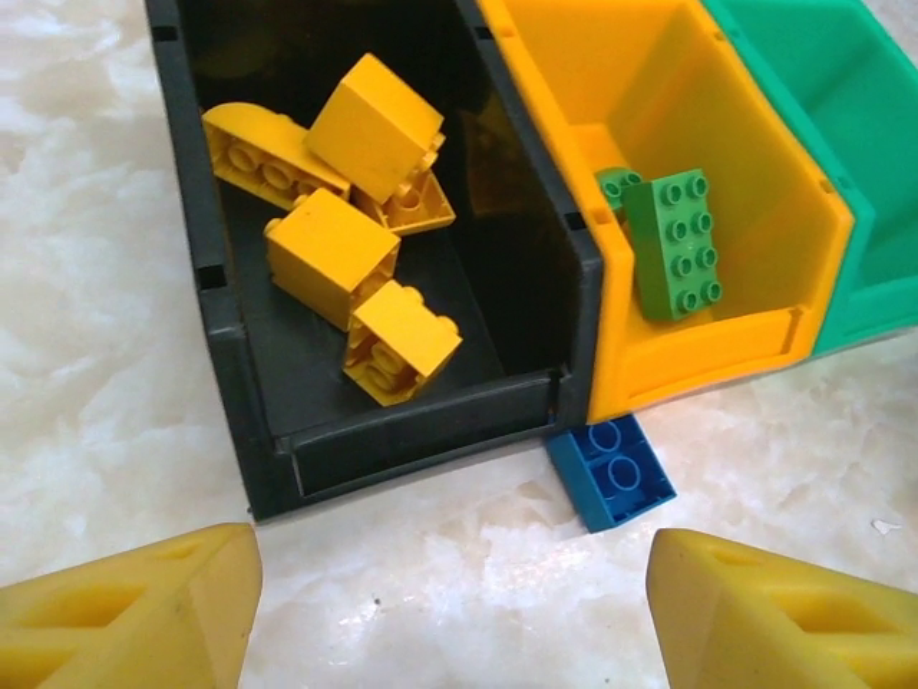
Prompt: If y grows downward from the top of the photo, does the blue lego at pixel (607, 465) have a bigger y than the yellow lego at pixel (399, 345)?
Options: yes | no
Response: yes

Prompt: Is a left pan the correct fix for the blue lego at pixel (607, 465) being off-centre?
Options: no | yes
Response: no

Prompt: Starting from the middle of the photo, should the arm slide right or left to avoid the orange-yellow bin at pixel (639, 85)?
Options: right | left
Response: left

Prompt: With x increasing rightward, is the step dx from the image centre to the orange-yellow bin at pixel (639, 85) positive?
Options: no | yes
Response: yes

